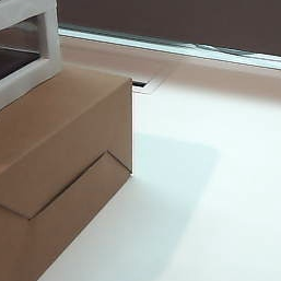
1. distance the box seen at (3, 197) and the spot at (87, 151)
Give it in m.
about 0.085 m
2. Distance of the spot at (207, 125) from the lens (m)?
about 0.523 m
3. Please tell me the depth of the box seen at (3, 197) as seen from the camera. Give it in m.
about 0.281 m
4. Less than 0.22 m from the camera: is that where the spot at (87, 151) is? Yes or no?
no
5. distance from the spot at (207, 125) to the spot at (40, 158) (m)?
about 0.254 m
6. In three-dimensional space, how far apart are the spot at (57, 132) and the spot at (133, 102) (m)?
about 0.259 m
